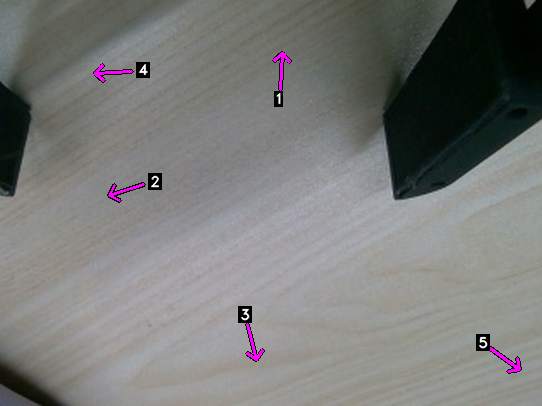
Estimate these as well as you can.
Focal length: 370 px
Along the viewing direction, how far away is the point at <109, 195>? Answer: 4 inches
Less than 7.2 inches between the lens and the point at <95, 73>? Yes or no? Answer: Yes
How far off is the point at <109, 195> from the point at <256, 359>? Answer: 3 inches
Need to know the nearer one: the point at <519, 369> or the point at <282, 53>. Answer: The point at <282, 53>
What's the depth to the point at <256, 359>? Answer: 5 inches
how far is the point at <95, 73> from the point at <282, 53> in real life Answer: 2 inches
